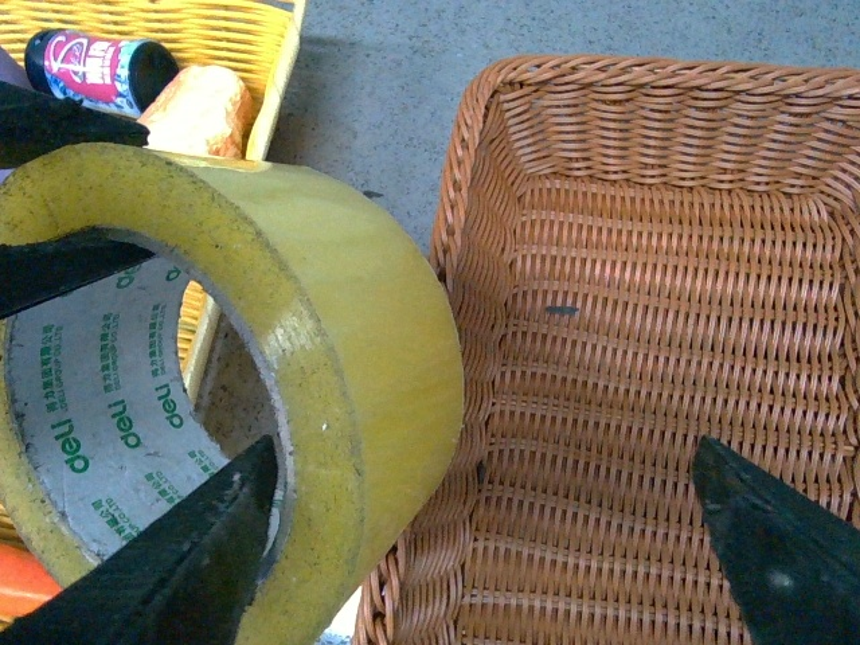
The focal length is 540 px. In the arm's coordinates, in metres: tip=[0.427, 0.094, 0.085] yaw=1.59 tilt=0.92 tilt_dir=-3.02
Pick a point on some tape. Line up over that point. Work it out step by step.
Tape: at (336, 305)
Going straight down, the gripper lands at: (489, 509)
Offset right in the picture ≈ -0.023 m
Offset up in the picture ≈ 0.021 m
Picture right, in the arm's axes = (cos(yaw), sin(yaw)) = (cos(1.59), sin(1.59)) = (-0.019, 1.000)
Picture up, in the arm's axes = (-sin(yaw), cos(yaw)) = (-1.000, -0.019)
Move = offset right * picture right + offset up * picture up = -0.023 * (-0.019, 1.000) + 0.021 * (-1.000, -0.019) = (-0.021, -0.023) m
Goal = tip + move = (0.427, 0.094) + (-0.021, -0.023) = (0.406, 0.071) m
Length of the move = sqrt((-0.021)^2 + (-0.023)^2) = 0.031 m
Lined up before moving (within 0.02 m)? 0.031 >= 0.02, so no
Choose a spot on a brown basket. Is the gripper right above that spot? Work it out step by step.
Brown basket: at (647, 235)
Going straight down, the gripper lands at: (489, 509)
Offset right in the picture ≈ 0.089 m
Offset up in the picture ≈ 0.139 m
Picture right, in the arm's axes = (cos(yaw), sin(yaw)) = (cos(1.59), sin(1.59)) = (-0.019, 1.000)
Picture up, in the arm's axes = (-sin(yaw), cos(yaw)) = (-1.000, -0.019)
Move = offset right * picture right + offset up * picture up = 0.089 * (-0.019, 1.000) + 0.139 * (-1.000, -0.019) = (-0.141, 0.086) m
Goal = tip + move = (0.427, 0.094) + (-0.141, 0.086) = (0.286, 0.180) m
Length of the move = sqrt((-0.141)^2 + 0.086^2) = 0.165 m
Lined up (within 0.02 m)? 0.165 >= 0.02, so no
